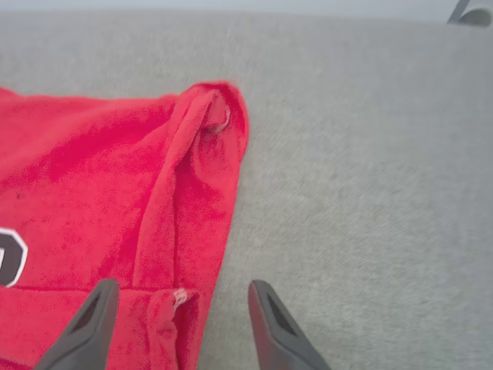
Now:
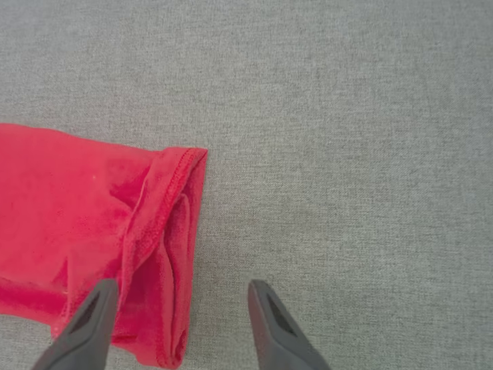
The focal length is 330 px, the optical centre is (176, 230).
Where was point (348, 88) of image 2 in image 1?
[365, 210]
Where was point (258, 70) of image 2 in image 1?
[284, 177]
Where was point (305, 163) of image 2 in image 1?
[320, 274]
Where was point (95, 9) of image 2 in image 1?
[138, 88]
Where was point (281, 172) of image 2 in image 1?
[298, 280]
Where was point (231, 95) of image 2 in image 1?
[257, 195]
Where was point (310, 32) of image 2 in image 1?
[334, 151]
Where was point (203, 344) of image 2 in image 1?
out of view
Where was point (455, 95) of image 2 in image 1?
[460, 233]
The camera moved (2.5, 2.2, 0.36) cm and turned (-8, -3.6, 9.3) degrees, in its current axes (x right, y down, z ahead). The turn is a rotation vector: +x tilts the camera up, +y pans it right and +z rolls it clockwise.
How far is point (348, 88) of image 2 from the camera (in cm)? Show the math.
Match in image 1: (365, 210)
Lens distortion: small
With the camera's turn undone = (365, 210) rotated by (8, 3.6, -9.3) degrees = (389, 127)
Disparity in x = 389 − 348 = 41 px
Pixels from centre = 389 − 176 = 213 px
Depth = (focal length × move right − pixels from centre × move ahead) / disparity = (330 × 2.5 − 213 × 0.36) / 41 = (825 − 76.68) / 41 = 748.32 / 41 = 18.3 cm
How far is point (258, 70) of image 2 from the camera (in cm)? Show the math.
Match in image 1: (284, 177)
Lens distortion: small
With the camera's turn undone = (284, 177) rotated by (8, 3.6, -9.3) degrees = (297, 107)
Disparity in x = 297 − 258 = 39 px
Pixels from centre = 297 − 176 = 121 px
Depth = (focal length × move right − pixels from centre × move ahead) / disparity = (330 × 2.5 − 121 × 0.36) / 39 = (825 − 43.56) / 39 = 781.44 / 39 = 20.0 cm
